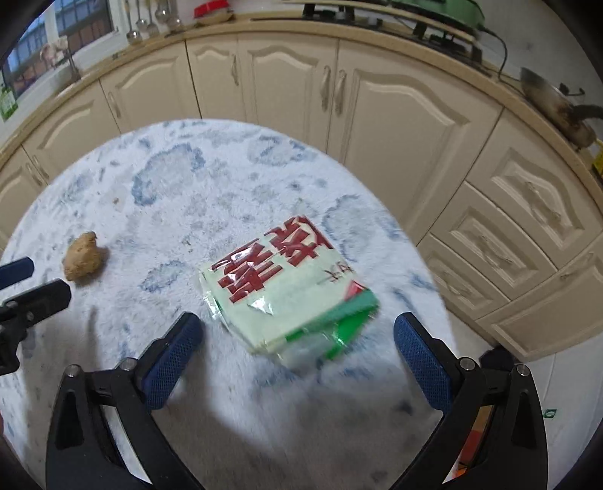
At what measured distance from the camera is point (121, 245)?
13.5 cm

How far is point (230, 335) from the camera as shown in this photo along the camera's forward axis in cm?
10.8

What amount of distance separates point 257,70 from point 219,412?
86.4 centimetres

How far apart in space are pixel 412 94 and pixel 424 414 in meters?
0.558

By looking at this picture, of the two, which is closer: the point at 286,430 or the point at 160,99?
the point at 286,430

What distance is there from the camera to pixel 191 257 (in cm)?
13.1

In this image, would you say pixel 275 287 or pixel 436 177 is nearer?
pixel 275 287

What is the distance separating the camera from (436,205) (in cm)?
55.0

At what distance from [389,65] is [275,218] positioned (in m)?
0.497

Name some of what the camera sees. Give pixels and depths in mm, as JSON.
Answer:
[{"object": "green-and-red packet", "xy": [290, 294], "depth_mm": 100}]

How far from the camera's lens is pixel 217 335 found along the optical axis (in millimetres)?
108

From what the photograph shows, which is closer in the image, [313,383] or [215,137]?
[313,383]

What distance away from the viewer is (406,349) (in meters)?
0.091

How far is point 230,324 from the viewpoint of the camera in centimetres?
9.7

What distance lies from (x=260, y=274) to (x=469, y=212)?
1.995ft

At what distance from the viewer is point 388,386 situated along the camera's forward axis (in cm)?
9.4

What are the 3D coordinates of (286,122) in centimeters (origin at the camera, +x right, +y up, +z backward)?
(-3.4, 43.4, -72.5)

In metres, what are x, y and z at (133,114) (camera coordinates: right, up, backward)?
(-0.755, 0.617, -0.748)
